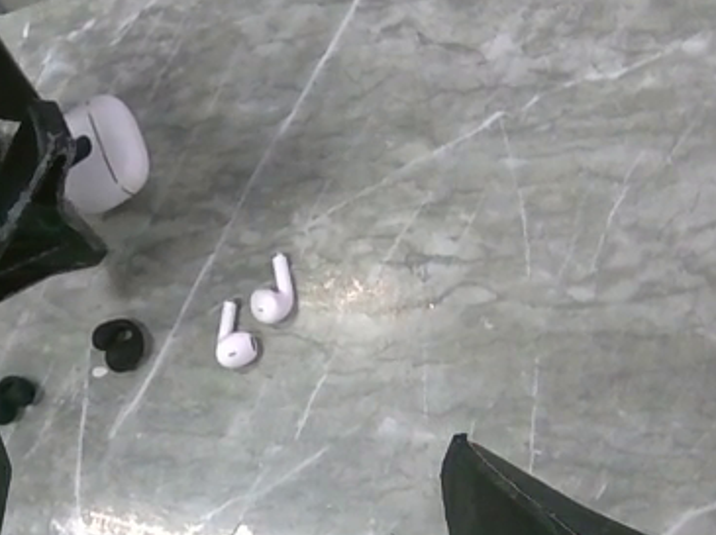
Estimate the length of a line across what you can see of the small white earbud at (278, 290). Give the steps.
True size ≈ 2.5 cm
Edge pixels: (261, 321), (289, 272)
Size in the image = sqrt((289 - 261)^2 + (321 - 272)^2) = 56 px
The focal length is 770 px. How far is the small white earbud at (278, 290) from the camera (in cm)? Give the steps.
Distance = focal length * true size / size in the image = 770 * 2.5 / 56 = 34.4 cm
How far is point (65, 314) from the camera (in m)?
0.39
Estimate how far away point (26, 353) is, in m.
0.40
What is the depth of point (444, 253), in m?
0.32
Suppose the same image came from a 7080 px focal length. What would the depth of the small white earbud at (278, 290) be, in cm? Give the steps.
Distance = focal length * true size / size in the image = 7080 * 2.5 / 56 = 316.1 cm
